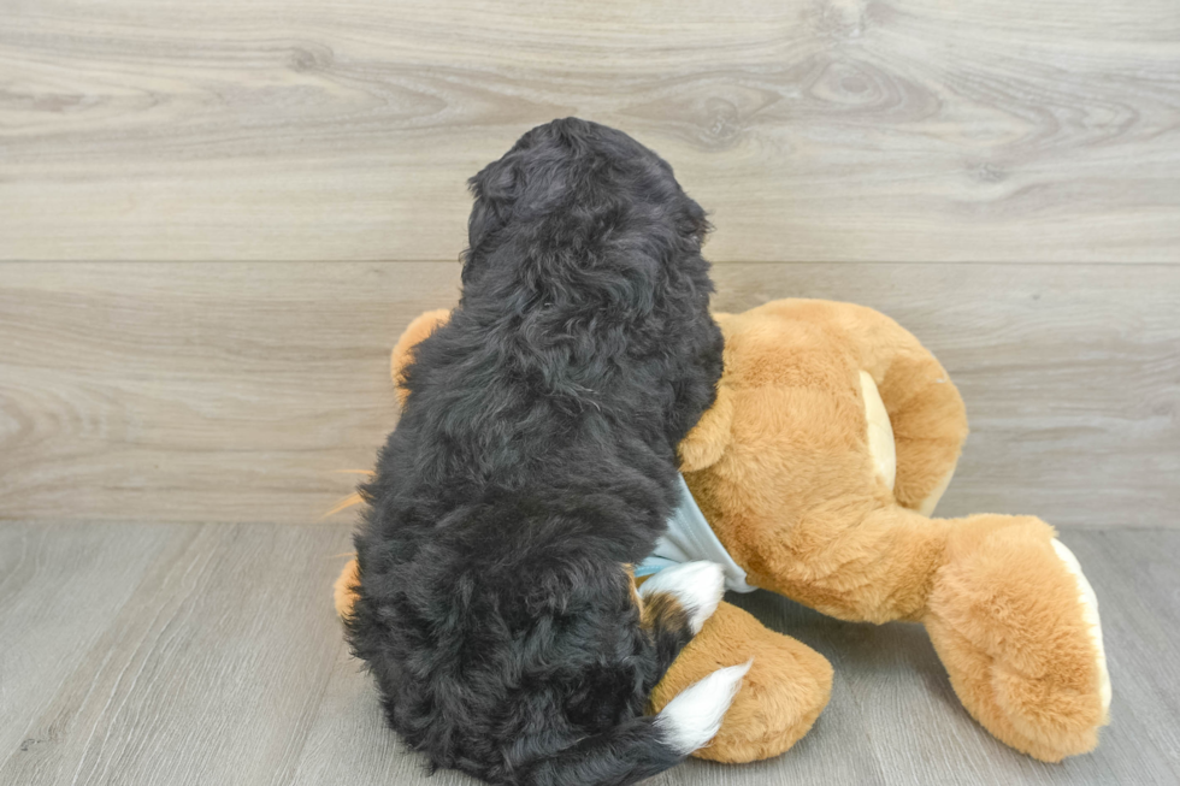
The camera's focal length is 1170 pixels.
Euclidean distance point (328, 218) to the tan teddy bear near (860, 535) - 35.9 centimeters
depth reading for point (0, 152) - 69.1 centimeters
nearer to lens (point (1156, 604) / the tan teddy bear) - the tan teddy bear
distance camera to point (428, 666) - 49.5 centimeters
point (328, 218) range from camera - 69.2 centimeters
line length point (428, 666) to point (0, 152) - 42.9 centimeters
